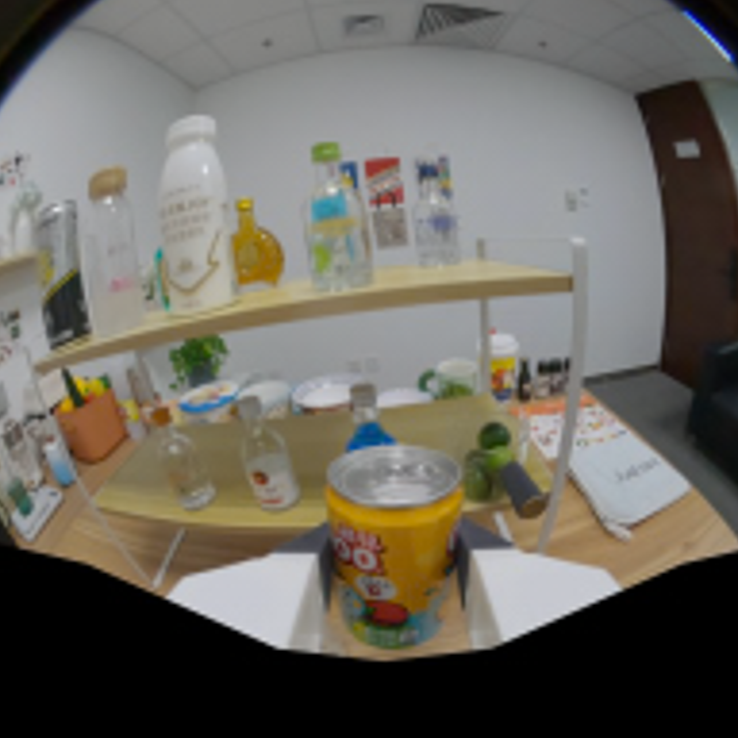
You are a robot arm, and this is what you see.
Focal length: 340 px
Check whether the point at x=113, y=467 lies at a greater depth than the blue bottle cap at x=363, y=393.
yes

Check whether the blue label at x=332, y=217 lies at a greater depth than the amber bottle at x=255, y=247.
no

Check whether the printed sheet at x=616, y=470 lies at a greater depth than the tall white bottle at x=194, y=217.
yes

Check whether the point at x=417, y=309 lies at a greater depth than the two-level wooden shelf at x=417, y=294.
yes

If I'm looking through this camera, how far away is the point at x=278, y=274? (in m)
0.306 meters

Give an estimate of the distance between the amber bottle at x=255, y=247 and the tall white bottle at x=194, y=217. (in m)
0.116 meters

